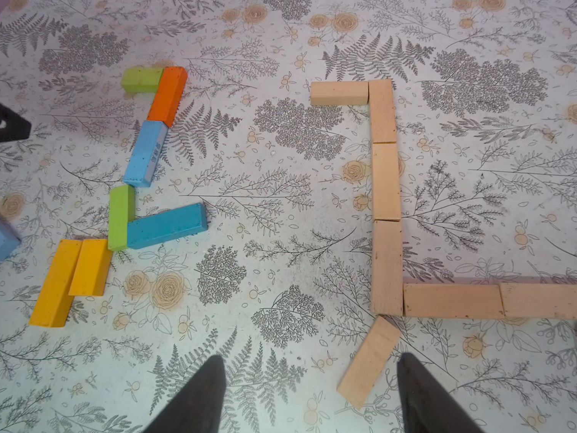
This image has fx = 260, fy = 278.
Q: the 3d offset from hand to the light blue bar at <147, 150> in hand frame
Report lengths in millimeters. Digits only. Count right and up and forward as positive.
A: [-214, 19, 276]
Q: What distance lies between the blue block at <180, 222> and the tips of the gripper (millimeters)? Digits only.
A: 259
Q: Are your fingers closer to the orange bar at <167, 98> or the lime green bar at <121, 193>?
A: lime green bar
